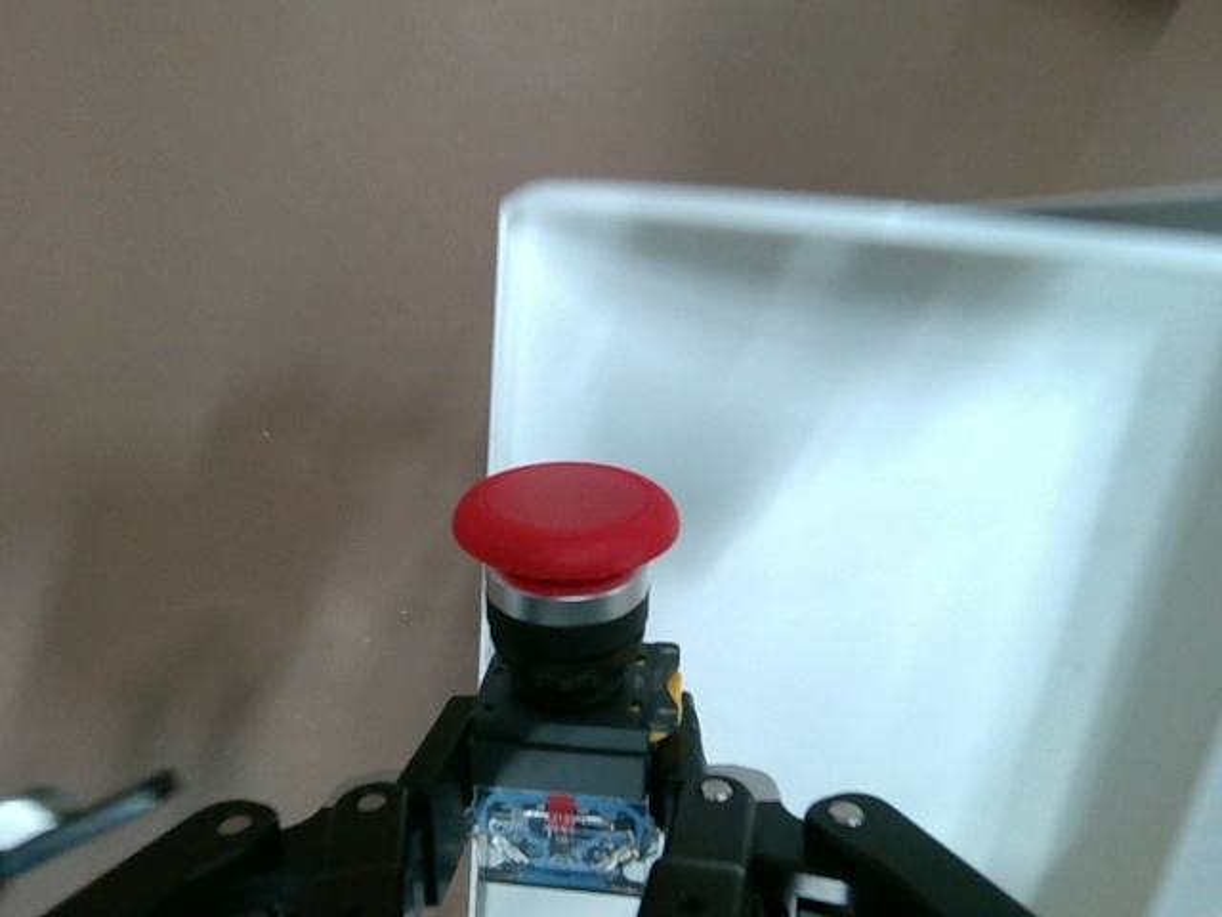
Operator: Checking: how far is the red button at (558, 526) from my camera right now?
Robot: 126 millimeters
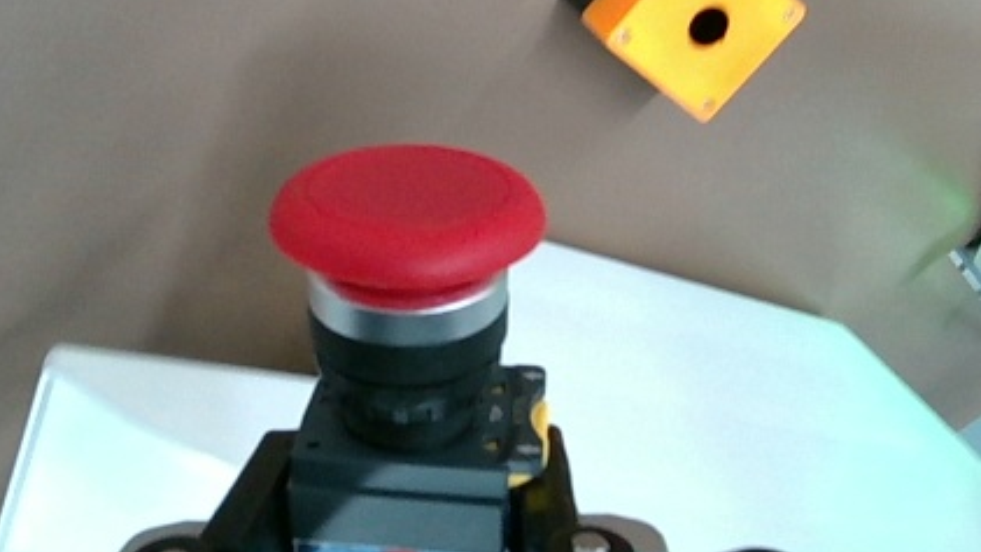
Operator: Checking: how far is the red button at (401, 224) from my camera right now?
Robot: 126 millimeters
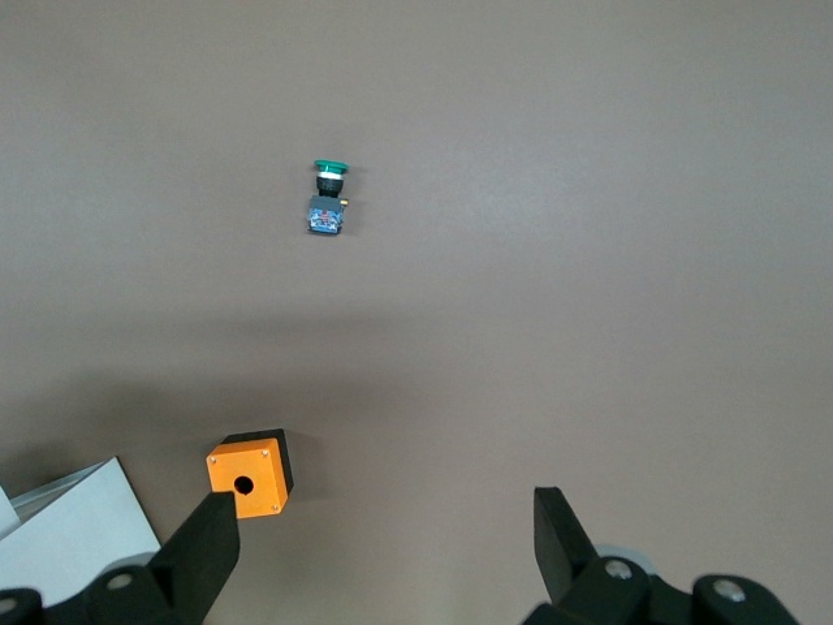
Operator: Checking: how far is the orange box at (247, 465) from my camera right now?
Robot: 562 millimeters
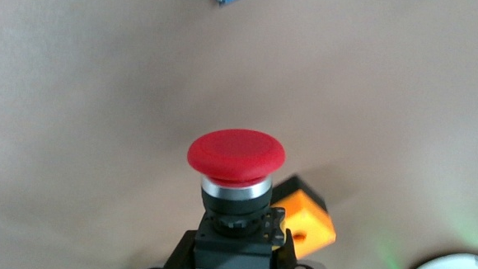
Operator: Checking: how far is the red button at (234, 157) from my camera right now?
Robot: 127 millimeters
